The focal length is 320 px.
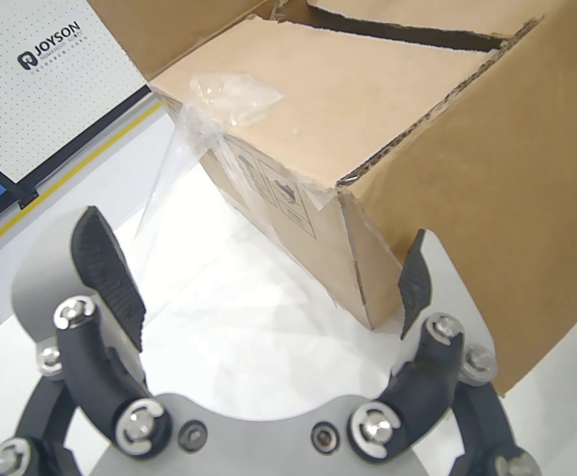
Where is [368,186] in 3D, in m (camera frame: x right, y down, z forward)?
(0.029, -0.018, 0.115)

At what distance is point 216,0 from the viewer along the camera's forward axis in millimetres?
265

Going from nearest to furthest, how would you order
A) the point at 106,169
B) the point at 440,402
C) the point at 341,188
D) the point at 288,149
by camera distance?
the point at 440,402 → the point at 341,188 → the point at 288,149 → the point at 106,169

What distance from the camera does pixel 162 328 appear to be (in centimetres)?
30.4

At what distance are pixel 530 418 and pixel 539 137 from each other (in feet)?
0.529

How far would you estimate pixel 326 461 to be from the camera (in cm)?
6.2

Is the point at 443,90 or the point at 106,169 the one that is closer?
the point at 443,90

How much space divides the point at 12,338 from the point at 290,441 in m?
0.454

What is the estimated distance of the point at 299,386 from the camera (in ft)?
0.795

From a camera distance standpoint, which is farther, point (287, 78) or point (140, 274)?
point (140, 274)

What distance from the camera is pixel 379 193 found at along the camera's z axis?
0.118 meters

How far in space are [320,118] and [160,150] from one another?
5.887 ft

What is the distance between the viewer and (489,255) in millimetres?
151

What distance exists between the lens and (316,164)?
12.7 cm

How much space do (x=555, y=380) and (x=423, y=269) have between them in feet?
0.558

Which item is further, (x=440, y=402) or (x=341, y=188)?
(x=341, y=188)

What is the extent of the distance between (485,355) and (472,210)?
77 millimetres

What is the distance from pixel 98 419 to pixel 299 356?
205 millimetres

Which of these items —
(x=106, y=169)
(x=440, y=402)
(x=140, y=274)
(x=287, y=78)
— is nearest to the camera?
(x=440, y=402)

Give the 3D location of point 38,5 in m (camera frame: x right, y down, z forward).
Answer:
(-1.385, -1.288, 1.452)

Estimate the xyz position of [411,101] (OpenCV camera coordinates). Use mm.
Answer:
(51, -56, 129)

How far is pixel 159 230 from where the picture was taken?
1.273 feet

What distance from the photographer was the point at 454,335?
83mm
